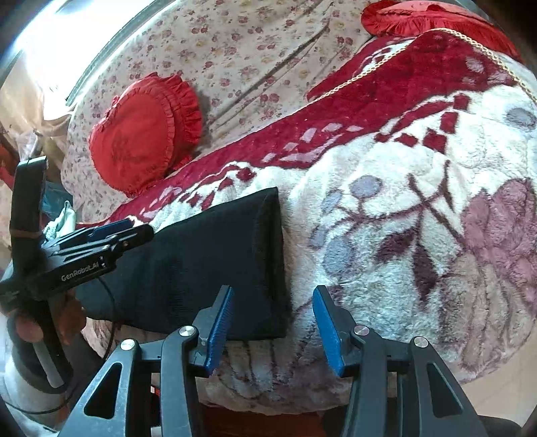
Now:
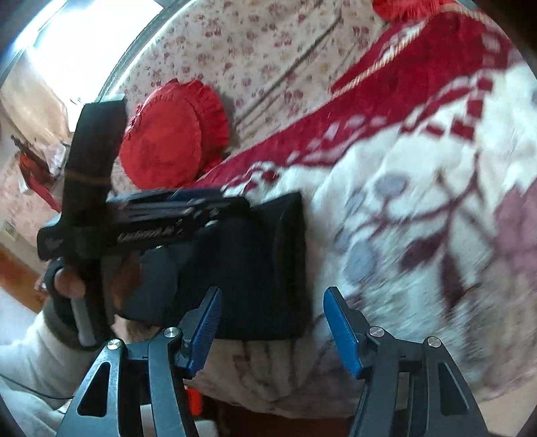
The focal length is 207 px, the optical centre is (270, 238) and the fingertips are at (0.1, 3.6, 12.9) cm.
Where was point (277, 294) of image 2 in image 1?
[258, 287]
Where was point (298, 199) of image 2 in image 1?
[275, 196]
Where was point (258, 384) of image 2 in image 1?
[238, 380]
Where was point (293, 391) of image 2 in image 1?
[274, 385]
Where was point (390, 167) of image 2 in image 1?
[366, 171]
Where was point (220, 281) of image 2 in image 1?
[196, 279]
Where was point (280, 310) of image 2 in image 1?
[261, 303]
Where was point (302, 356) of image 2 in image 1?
[282, 349]
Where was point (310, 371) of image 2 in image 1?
[291, 364]
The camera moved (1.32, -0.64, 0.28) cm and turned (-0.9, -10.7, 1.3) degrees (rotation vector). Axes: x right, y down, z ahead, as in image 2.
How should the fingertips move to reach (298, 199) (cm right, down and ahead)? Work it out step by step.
Same point in image 1: (275, 196)
Lens distortion: small
Corrected for the turn = (275, 196) rotated by (0.9, 10.7, -1.3) degrees = (313, 191)
Shift in x = 313 − 298 = 15 px
Pixels from centre = 313 − 270 = 43 px
Depth = (focal length × move right − pixels from centre × move ahead) ÷ shift = (207 × 1.32 − 43 × 0.28) ÷ 15 = (273.24 − 12.04) ÷ 15 = 261.2 ÷ 15 = 17.4 cm
Right of the camera = (x − centre x) × depth ÷ focal length = (298 − 270) × 17.4 ÷ 207 = 2.4 cm
Down from the camera = (y − centre y) × depth ÷ focal length = (199 − 238) × 17.4 ÷ 207 = -3.3 cm
From the fingertips = (right, down, depth) − fingertips = (2.4, -3.3, 17.4) − (0.1, 3.6, 12.9) = (2.3, -6.9, 4.5) cm
Between the fingers? no
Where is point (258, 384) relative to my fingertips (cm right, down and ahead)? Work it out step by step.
Same point in image 1: (238, 380)
Lens distortion: too large to triangulate
Depth ≈ 15.3 cm
Right of the camera ≈ -1.0 cm
Down from the camera ≈ 13.1 cm
From the fingertips = (right, down, depth) − fingertips = (-1.0, 13.1, 15.3) − (0.1, 3.6, 12.9) = (-1.1, 9.5, 2.4) cm
Between the fingers? no
